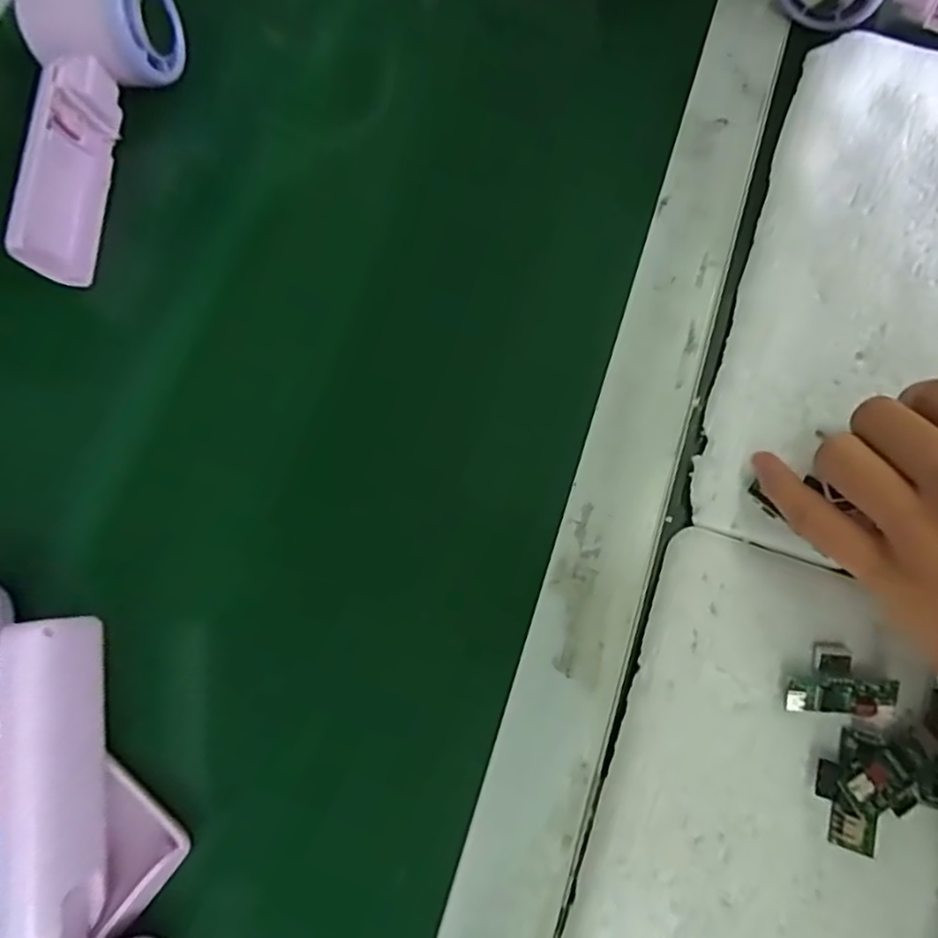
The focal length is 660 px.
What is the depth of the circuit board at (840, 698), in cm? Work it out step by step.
Edges: (784, 692), (897, 699)
Actual size ≈ 4.1 cm
Size in pixels = √((897 - 784)² + (699 - 692)²) = 113 px
Distance from the camera = focal length · actual size / size in pixels = 660 · 4.1 / 113 = 23.9 cm
